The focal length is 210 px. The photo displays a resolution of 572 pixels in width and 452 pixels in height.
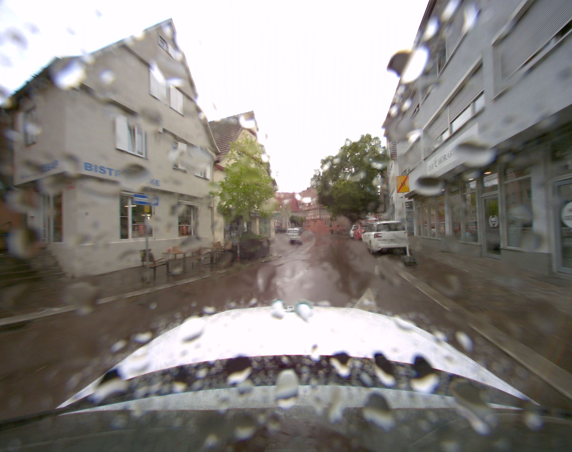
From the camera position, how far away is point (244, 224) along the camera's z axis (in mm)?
18516

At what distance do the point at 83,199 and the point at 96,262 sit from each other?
2197 millimetres

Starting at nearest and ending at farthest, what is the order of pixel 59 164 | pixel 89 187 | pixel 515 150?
pixel 515 150
pixel 59 164
pixel 89 187

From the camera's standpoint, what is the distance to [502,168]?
678 centimetres

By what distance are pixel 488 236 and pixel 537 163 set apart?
3135mm

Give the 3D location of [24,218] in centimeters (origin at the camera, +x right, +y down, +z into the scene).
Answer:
(-1102, -25, 888)

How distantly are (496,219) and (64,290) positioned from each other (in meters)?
14.7

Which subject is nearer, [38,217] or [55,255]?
[55,255]

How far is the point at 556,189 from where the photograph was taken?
512 cm

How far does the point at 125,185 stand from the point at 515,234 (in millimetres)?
14303

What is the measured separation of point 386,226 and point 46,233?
13.6m

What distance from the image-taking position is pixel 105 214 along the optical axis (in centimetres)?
800

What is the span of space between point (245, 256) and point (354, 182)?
19287mm

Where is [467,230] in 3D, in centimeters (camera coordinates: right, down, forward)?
(749, 22, 901)

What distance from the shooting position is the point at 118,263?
8283mm

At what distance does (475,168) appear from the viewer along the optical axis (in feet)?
24.4

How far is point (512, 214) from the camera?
7065 millimetres

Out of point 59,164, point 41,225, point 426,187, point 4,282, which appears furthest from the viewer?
point 426,187

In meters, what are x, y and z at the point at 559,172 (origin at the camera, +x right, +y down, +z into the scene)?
(6.67, -1.28, 5.29)

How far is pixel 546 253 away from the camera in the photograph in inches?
209

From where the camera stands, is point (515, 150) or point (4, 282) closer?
point (515, 150)

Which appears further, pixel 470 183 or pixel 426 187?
pixel 426 187

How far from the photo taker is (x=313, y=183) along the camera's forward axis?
3075cm
